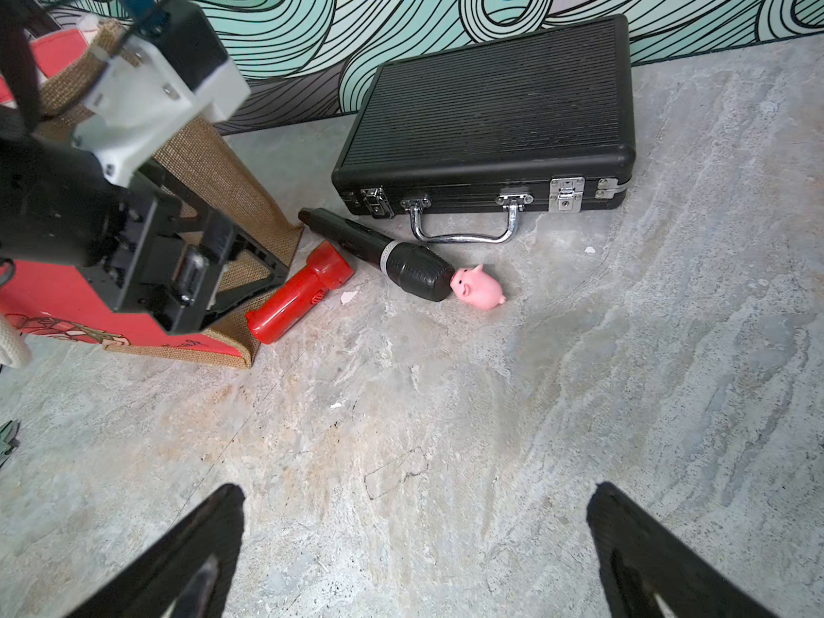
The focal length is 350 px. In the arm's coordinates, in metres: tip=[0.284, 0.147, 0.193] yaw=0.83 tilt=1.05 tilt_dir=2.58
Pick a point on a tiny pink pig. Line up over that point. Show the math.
Tiny pink pig: at (476, 288)
Spot straight below the gripper: (486, 525)
Gap right in the picture ≈ 0.013 m (measured in the arm's xy plane; from this camera angle, the point appears left of the landing spot)
Gap up in the picture ≈ 0.169 m
Picture right, in the arm's axes = (cos(yaw), sin(yaw)) = (cos(0.83), sin(0.83)) = (0.675, 0.738)
Picture up, in the arm's axes = (-sin(yaw), cos(yaw)) = (-0.738, 0.675)
Move = gap right × picture right + gap up × picture up = 0.013 × (0.675, 0.738) + 0.169 × (-0.738, 0.675) = (-0.116, 0.124) m
Goal = tip + move = (0.284, 0.147) + (-0.116, 0.124) = (0.168, 0.271) m
Length of the move = √((-0.116)² + 0.124²) = 0.170 m
Lined up to begin with (within 0.02 m)? 0.170 ≥ 0.02, so no
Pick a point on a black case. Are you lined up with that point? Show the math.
Black case: at (503, 117)
Spot straight below the gripper: (486, 525)
Gap right in the picture ≈ 0.060 m
Gap up in the picture ≈ 0.333 m
Picture right, in the arm's axes = (cos(yaw), sin(yaw)) = (cos(0.83), sin(0.83)) = (0.675, 0.738)
Picture up, in the arm's axes = (-sin(yaw), cos(yaw)) = (-0.738, 0.675)
Move = gap right × picture right + gap up × picture up = 0.060 × (0.675, 0.738) + 0.333 × (-0.738, 0.675) = (-0.205, 0.269) m
Goal = tip + move = (0.284, 0.147) + (-0.205, 0.269) = (0.079, 0.416) m
Length of the move = √((-0.205)² + 0.269²) = 0.338 m
Lined up (within 0.02 m)? 0.338 ≥ 0.02, so no
